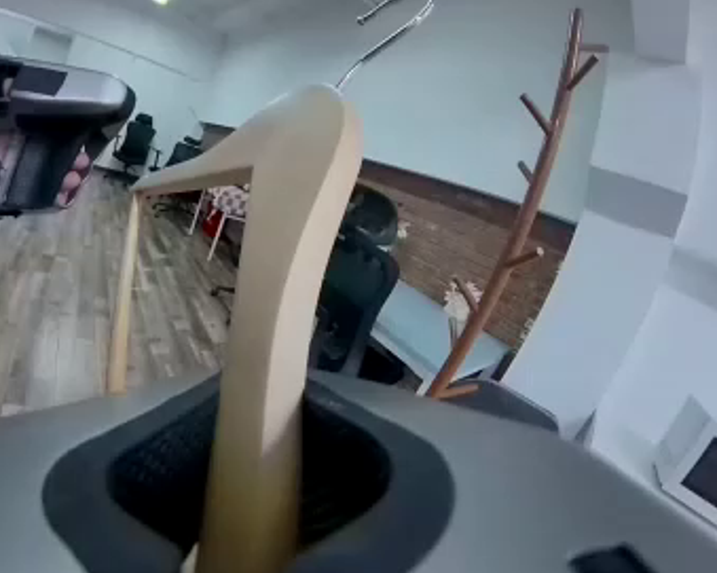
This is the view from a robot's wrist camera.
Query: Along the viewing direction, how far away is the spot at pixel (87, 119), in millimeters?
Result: approx. 131 mm
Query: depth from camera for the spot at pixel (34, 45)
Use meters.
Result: approx. 2.072 m
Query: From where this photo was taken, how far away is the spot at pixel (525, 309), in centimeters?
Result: approx. 167.9 cm
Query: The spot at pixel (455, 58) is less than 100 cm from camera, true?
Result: no
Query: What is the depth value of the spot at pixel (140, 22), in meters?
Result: approx. 2.943 m
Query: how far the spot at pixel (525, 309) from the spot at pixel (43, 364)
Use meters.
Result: approx. 2.291 m
